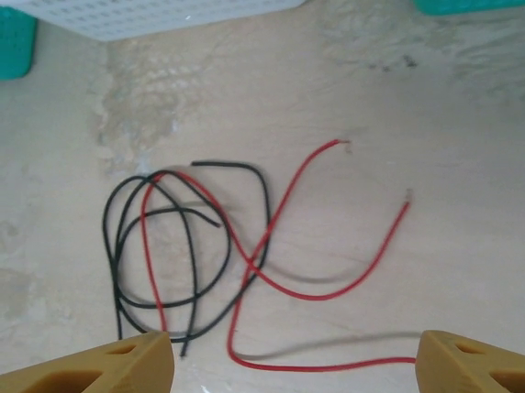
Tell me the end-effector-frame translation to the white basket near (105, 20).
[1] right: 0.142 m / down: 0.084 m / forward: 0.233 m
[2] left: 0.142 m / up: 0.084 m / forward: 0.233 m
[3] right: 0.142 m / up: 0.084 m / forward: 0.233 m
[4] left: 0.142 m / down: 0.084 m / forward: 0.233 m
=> [2] left: 0.142 m / up: 0.084 m / forward: 0.233 m
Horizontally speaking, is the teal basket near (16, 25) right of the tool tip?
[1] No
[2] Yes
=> [1] No
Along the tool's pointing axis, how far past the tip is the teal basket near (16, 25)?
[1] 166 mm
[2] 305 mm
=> [2] 305 mm
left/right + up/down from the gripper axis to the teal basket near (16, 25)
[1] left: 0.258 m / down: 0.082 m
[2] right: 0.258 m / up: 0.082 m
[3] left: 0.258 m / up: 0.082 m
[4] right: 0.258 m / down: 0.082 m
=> [3] left: 0.258 m / up: 0.082 m
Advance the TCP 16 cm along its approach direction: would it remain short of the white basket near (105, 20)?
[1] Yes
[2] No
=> [1] Yes
